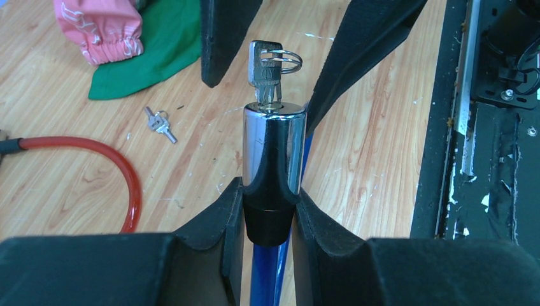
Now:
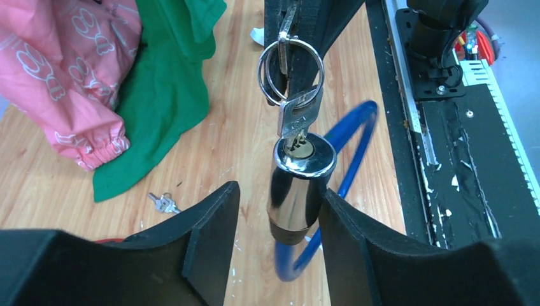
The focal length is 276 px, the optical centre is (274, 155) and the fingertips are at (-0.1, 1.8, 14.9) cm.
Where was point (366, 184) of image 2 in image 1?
[382, 171]
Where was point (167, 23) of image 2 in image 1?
out of view
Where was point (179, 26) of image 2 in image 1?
out of view
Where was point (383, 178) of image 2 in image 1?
[404, 170]
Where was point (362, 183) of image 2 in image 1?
[377, 168]
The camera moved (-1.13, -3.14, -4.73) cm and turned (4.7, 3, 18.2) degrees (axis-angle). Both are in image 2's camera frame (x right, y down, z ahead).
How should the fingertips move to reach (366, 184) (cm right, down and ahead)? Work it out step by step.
Same point in image 1: (382, 171)
Lens distortion: small
Without the rotation = (382, 171) rotated by (-4.7, -3, -18.2) degrees = (369, 161)
Shift in y = 161 - 184 = -23 px
Pixels from centre = 161 - 155 = 6 px
Depth = (focal length × move down - pixels from centre × move ahead) / shift = (276 × (-3.14) - 6 × (-4.73)) / (-23) = (-866.64 - (-28.38)) / (-23) = -838.26 / (-23) = 36.4 cm
Right of the camera = (x - centre x) × depth / focal length = (366 - 274) × 36.4 / 276 = 12.1 cm
Down from the camera = (y - centre y) × depth / focal length = (184 - 155) × 36.4 / 276 = 3.8 cm
From the fingertips = (right, down, depth) - fingertips = (12.1, 3.8, 36.4) - (-0.1, 1.8, 14.9) = (12.2, 2.0, 21.5) cm
Would the fingertips close on that exact spot? no
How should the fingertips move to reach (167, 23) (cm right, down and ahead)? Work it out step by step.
Same point in image 1: out of view, so can't triangulate
Depth by eye ≈ 30.7 cm
Right of the camera ≈ -12.1 cm
Down from the camera ≈ -14.9 cm
From the fingertips = (right, down, depth) - fingertips = (-12.1, -14.9, 30.7) - (-0.1, 1.8, 14.9) = (-12.0, -16.7, 15.8) cm
Would the fingertips close on that exact spot? no
